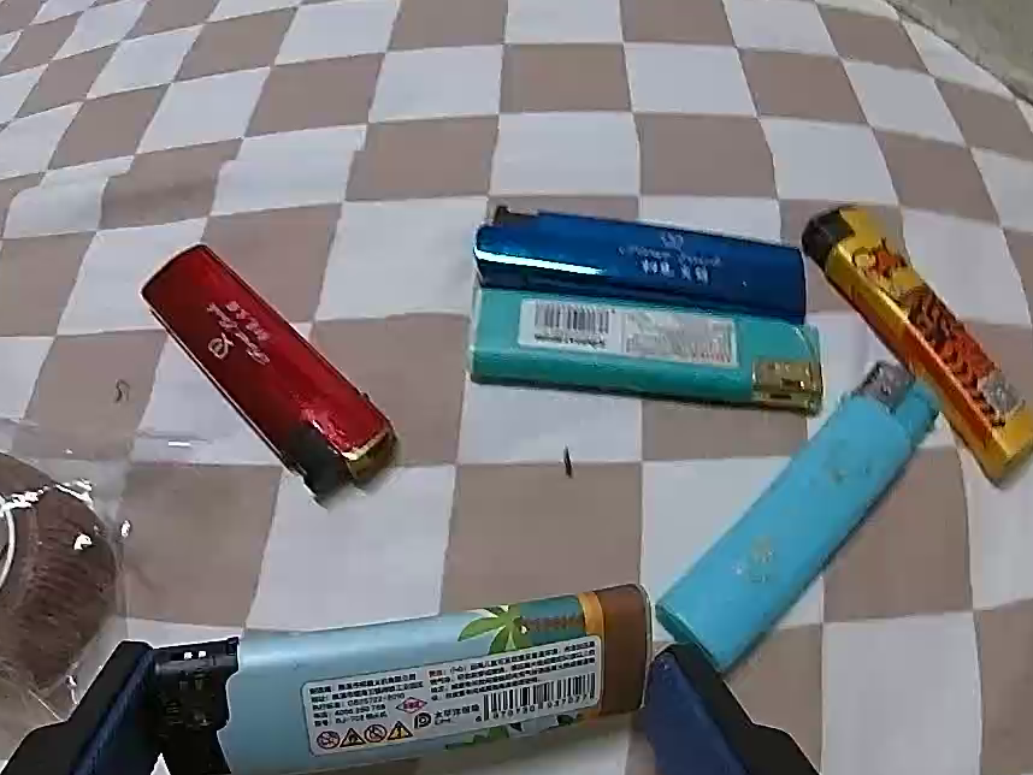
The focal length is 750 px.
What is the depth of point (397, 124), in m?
0.205
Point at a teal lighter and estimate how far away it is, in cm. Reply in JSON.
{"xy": [645, 351], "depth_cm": 15.5}
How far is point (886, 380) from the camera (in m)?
0.142
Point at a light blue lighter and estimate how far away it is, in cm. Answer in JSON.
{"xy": [789, 521], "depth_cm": 13.3}
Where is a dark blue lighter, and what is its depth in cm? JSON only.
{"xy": [638, 264], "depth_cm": 16.3}
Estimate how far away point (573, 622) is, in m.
0.113
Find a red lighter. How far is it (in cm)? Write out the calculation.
Position in the image: (273, 378)
Edges: (232, 406), (303, 337)
Size in pixels = √((303 − 232)² + (406 − 337)²) = 99 px
Actual size ≈ 2.3 cm
Distance = focal length × actual size / size in pixels = 750 × 2.3 / 99 = 17.4 cm
